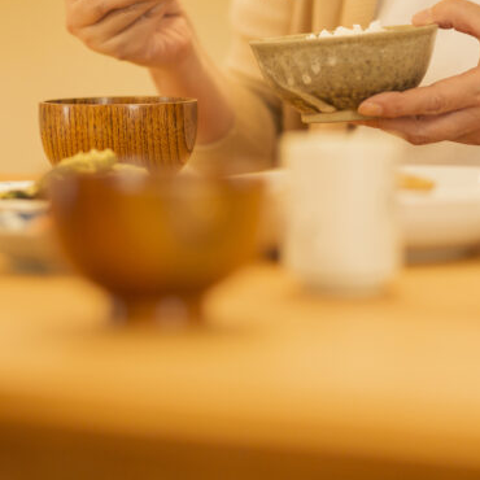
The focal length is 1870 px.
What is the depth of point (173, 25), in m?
1.634
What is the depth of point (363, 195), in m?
1.050
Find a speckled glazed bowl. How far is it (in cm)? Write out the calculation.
Location: (344, 68)
Endpoints: (266, 79), (431, 56)
Apparent size = sqrt((431 - 266)**2 + (79 - 56)**2) = 167 px
Physical size ~ 12.1 cm
Distance from the camera = focal length * physical size / apparent size = 1870 * 12.1 / 167 = 135.5 cm
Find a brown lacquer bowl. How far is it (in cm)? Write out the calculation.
Location: (156, 239)
Endpoints: (52, 231), (257, 241)
Apparent size = sqrt((257 - 52)**2 + (241 - 231)**2) = 205 px
Physical size ~ 11.0 cm
Distance from the camera = focal length * physical size / apparent size = 1870 * 11.0 / 205 = 100.3 cm
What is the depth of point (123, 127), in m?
1.387
